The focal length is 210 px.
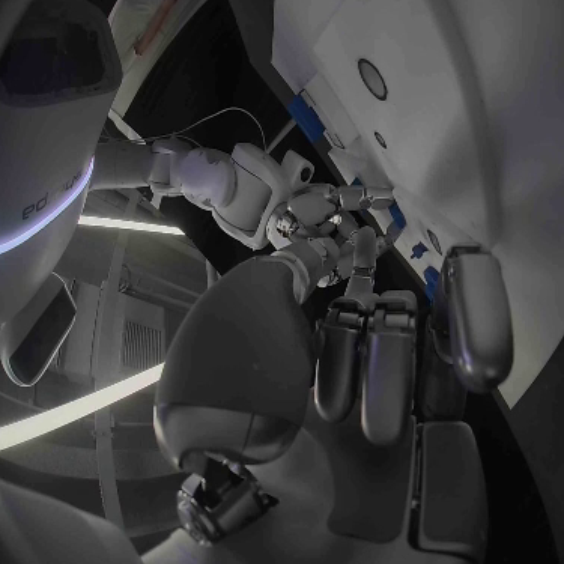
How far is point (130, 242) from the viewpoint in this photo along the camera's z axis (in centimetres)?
221.9

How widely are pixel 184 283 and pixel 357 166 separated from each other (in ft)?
8.664

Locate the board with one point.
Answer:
(516, 92)

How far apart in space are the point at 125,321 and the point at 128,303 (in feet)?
0.595

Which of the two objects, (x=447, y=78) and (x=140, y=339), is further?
(x=140, y=339)

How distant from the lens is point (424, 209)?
5.26 inches

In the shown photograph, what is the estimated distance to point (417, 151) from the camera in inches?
3.44

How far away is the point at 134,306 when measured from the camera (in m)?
2.216

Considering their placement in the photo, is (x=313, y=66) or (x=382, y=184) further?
(x=382, y=184)

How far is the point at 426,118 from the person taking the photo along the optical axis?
0.203 ft

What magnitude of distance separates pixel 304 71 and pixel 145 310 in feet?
8.981

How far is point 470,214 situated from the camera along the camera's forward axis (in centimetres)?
7.1

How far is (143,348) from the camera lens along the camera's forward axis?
85.31 inches

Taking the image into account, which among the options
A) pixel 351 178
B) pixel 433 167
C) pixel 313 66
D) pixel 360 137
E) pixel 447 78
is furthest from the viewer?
pixel 351 178

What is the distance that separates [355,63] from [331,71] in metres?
0.043

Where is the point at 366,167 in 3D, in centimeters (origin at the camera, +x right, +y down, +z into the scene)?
(10.3, -11.5, 22.4)

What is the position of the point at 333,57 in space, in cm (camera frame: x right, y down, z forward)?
(2.9, -11.5, 9.6)

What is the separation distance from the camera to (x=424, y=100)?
0.056m
